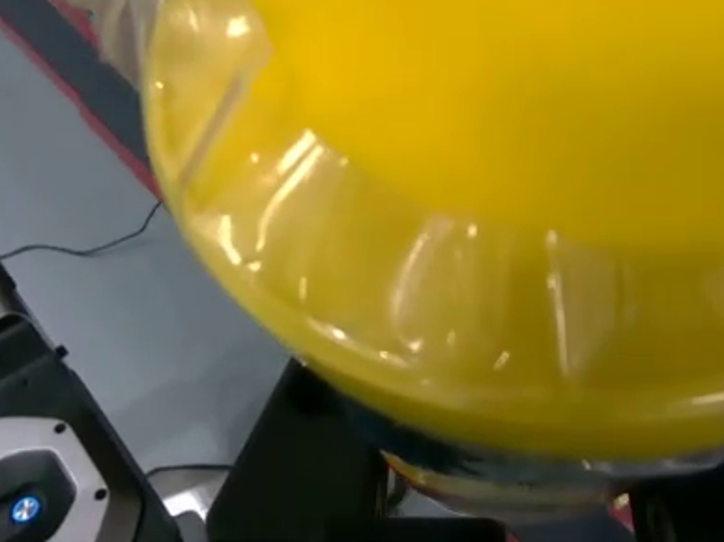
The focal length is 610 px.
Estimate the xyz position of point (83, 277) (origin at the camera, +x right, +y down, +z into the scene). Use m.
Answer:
(-0.604, 0.014, 1.448)

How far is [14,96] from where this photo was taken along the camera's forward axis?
178.6 centimetres

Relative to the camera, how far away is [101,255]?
146.7 cm

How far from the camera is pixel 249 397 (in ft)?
4.038

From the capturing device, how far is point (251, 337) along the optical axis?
4.256 ft

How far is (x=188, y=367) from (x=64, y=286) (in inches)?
14.73

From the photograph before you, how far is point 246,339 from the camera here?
129.5cm

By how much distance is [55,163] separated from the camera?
164.5 cm

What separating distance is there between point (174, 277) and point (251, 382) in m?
0.318

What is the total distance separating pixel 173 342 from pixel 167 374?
67 mm

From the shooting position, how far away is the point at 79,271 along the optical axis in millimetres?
1455

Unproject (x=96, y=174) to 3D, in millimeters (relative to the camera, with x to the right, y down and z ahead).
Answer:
(-644, -238, 1608)

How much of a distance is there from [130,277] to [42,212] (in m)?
0.333

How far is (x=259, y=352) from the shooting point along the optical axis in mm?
1276

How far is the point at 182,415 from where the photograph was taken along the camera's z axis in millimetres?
1238

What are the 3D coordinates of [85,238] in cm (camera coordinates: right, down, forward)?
(-62.9, -7.6, 151.5)

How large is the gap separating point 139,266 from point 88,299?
0.397 ft
